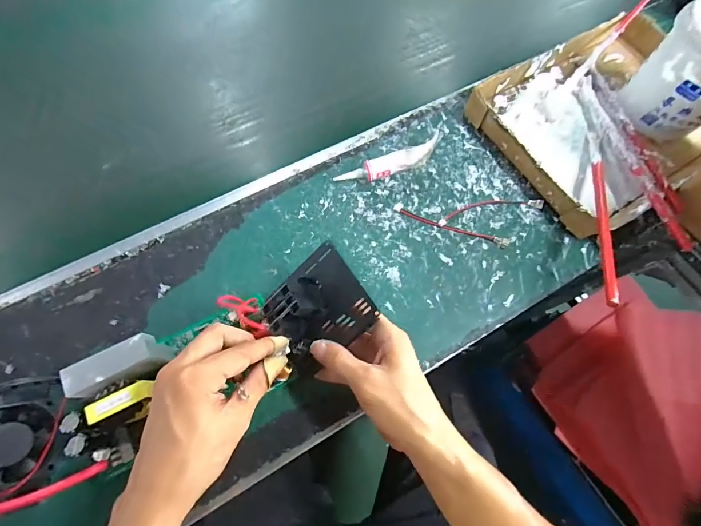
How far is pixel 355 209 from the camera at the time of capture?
0.413 metres

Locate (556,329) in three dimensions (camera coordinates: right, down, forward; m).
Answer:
(0.473, 0.153, 0.807)

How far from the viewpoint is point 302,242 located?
397 mm

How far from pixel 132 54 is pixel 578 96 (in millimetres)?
1229

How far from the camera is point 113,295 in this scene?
368mm

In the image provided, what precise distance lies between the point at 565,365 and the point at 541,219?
1.589 ft

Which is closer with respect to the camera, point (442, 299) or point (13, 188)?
point (442, 299)

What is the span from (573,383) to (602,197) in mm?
514

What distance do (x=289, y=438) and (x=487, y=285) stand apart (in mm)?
258

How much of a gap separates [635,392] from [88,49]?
1625mm

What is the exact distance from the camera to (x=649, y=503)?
66.1 centimetres

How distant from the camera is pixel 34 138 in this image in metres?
1.229

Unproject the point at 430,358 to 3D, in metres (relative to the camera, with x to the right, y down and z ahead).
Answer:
(0.081, 0.097, 0.358)

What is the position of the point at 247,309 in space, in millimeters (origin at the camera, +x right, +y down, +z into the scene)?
(-98, 44, 335)

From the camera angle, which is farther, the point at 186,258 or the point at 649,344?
the point at 649,344

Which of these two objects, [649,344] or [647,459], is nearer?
[647,459]

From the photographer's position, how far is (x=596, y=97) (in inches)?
18.80

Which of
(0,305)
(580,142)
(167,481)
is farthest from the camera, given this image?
(580,142)

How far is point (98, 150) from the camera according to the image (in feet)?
4.271

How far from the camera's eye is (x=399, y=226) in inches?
16.02

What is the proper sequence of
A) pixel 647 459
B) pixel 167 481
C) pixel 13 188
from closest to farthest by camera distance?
pixel 167 481 → pixel 647 459 → pixel 13 188

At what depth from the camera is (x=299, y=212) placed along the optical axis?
0.408 metres

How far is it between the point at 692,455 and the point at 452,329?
2.669ft
